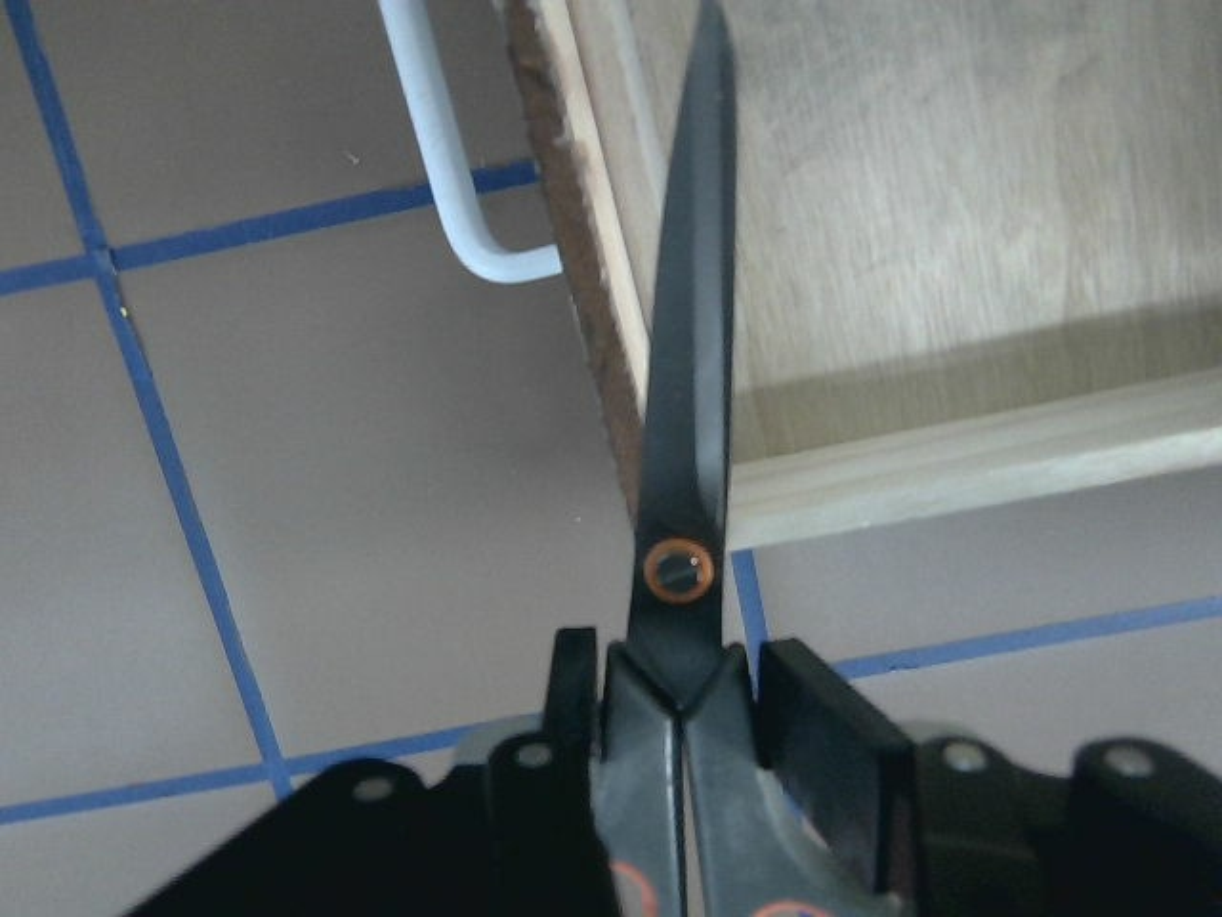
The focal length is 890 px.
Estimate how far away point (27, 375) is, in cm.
38.1
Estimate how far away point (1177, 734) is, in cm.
41.0
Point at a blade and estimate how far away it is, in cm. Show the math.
Location: (673, 639)
Opposite edges: (651, 352), (731, 355)
Apparent size = √((731 − 651)² + (355 − 352)²) = 80 px
Real size ≈ 1.2 cm
Depth = focal length × real size / apparent size = 890 × 1.2 / 80 = 13.3 cm
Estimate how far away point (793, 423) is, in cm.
32.5
